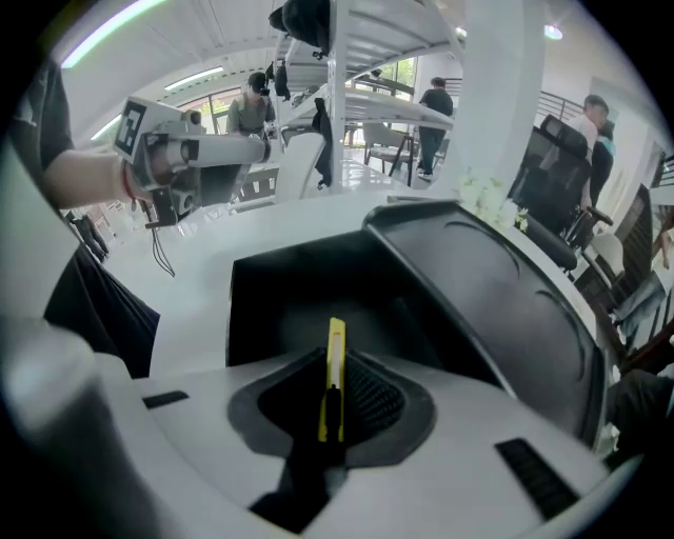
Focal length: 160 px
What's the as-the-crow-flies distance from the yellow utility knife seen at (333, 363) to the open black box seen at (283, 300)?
roughly 0.082 m
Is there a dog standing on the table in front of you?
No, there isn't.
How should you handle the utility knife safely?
Grip it by the handle, blade retracted.
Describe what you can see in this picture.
A gripper holds a yellow utility knife near an open black box on a white table, with people, chairs and metal racks in the bright room behind.
